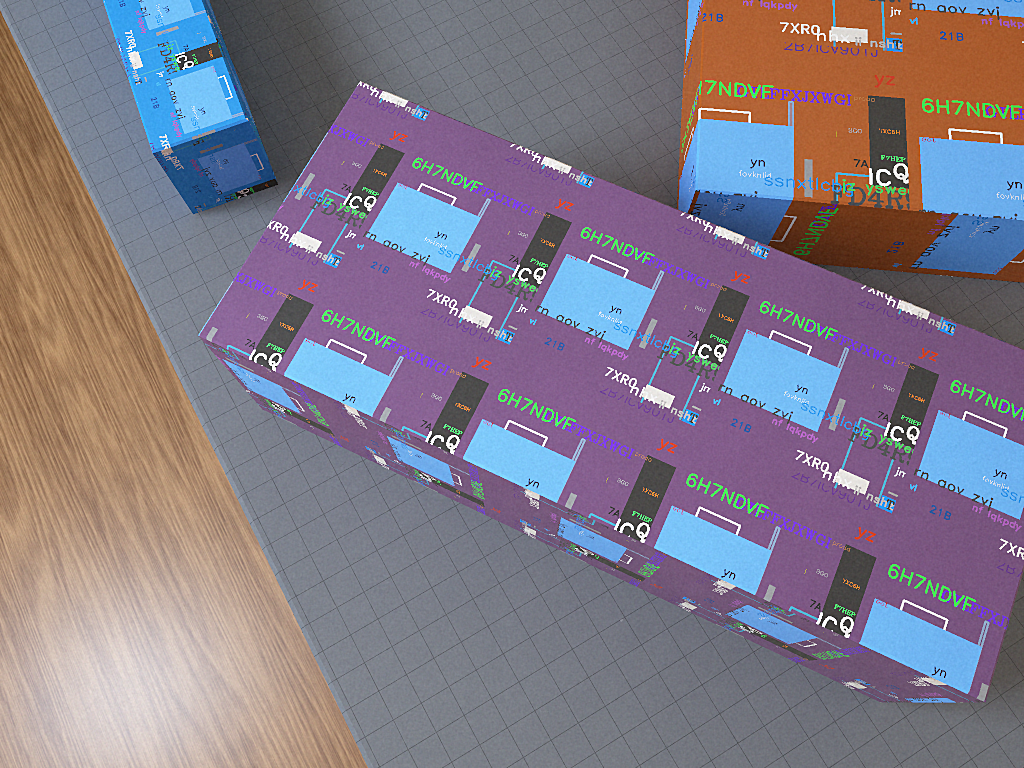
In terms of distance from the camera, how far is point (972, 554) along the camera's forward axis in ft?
0.855

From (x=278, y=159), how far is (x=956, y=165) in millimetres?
273

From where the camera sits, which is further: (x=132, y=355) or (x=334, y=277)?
(x=132, y=355)

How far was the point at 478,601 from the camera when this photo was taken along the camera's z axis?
333 millimetres

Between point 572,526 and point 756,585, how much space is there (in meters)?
0.060

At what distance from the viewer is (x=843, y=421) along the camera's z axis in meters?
0.274

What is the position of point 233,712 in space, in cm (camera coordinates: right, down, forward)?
(-30.1, 35.5, 98.1)

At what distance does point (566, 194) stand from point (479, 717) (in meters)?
0.184

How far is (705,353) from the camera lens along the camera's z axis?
282 millimetres

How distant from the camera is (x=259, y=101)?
0.406m

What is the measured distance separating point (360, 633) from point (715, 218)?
0.205 meters

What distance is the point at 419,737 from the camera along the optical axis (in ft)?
1.043

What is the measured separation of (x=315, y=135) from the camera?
0.400 m

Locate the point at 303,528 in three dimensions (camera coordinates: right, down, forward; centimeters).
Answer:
(-7.9, 5.4, 34.3)

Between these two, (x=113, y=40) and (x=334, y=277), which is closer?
(x=334, y=277)

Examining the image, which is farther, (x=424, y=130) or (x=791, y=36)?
(x=791, y=36)

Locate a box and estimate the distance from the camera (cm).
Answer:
(646, 396), 27.7 cm

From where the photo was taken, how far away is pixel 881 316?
28.5 centimetres
